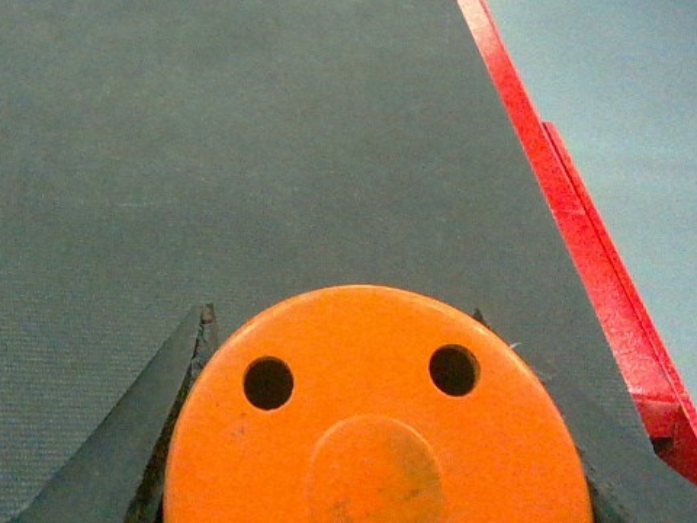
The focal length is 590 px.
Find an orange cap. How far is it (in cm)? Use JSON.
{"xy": [375, 416], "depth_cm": 6.6}
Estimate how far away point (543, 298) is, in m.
0.336
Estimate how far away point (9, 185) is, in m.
0.325
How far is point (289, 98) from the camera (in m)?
0.422
